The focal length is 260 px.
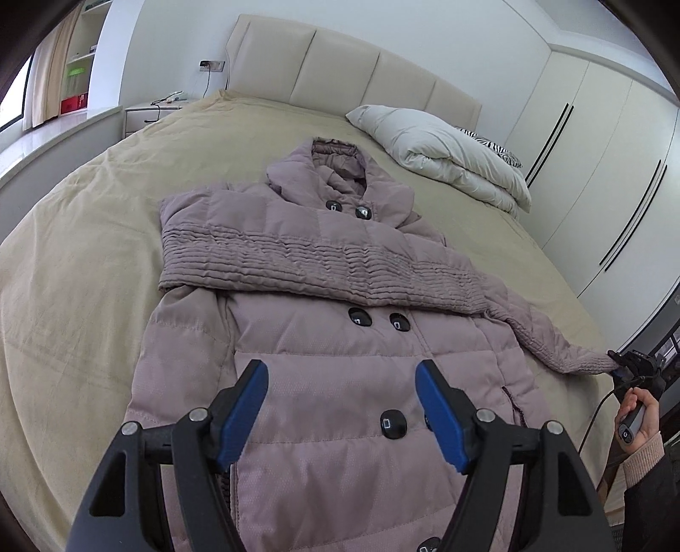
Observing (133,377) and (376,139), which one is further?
(376,139)

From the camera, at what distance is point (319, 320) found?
0.748ft

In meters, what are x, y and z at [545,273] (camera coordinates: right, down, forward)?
(0.724, -0.073, 0.713)

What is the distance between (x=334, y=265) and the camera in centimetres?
27.4

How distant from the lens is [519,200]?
111.9cm

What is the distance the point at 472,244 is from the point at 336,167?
1.255 feet

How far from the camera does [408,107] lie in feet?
4.47

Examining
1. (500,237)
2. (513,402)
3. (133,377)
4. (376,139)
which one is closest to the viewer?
(133,377)

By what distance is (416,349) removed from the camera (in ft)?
0.83

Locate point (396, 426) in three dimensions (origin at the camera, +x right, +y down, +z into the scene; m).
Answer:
(0.043, 0.102, 0.180)

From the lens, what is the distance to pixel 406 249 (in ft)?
1.14

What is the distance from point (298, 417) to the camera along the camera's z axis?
163mm

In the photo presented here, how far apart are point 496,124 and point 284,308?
2460 mm

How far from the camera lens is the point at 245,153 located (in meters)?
0.51

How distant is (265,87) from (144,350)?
1663 mm

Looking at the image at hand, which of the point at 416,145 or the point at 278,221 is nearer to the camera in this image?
the point at 278,221

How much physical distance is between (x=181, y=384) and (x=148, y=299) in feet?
0.28

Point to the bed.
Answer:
[85, 255]
